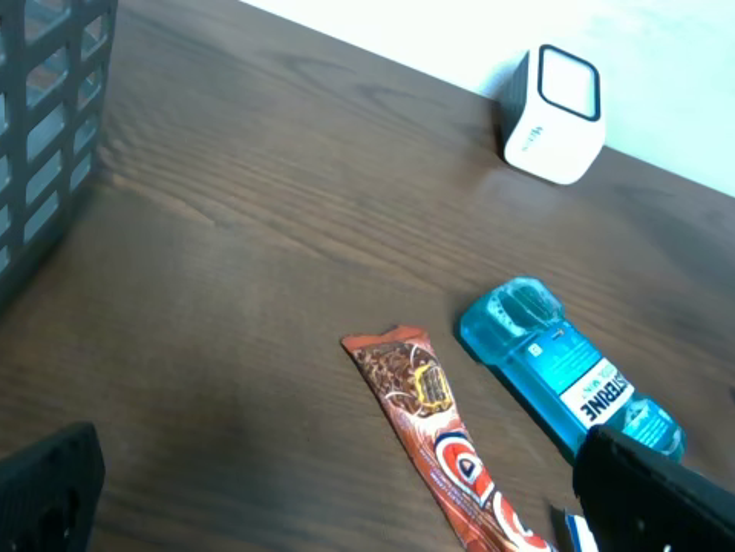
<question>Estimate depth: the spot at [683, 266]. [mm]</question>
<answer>Estimated at 510 mm.</answer>
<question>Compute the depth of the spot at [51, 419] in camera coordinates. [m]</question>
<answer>Its depth is about 0.198 m.</answer>
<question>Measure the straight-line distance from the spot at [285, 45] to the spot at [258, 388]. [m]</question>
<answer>Straight line: 0.383 m.</answer>
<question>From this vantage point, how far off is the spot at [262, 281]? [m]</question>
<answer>0.289 m.</answer>
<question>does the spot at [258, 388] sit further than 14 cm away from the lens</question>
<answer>Yep</answer>
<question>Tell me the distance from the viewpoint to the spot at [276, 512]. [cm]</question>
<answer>It's about 21.2 cm away.</answer>
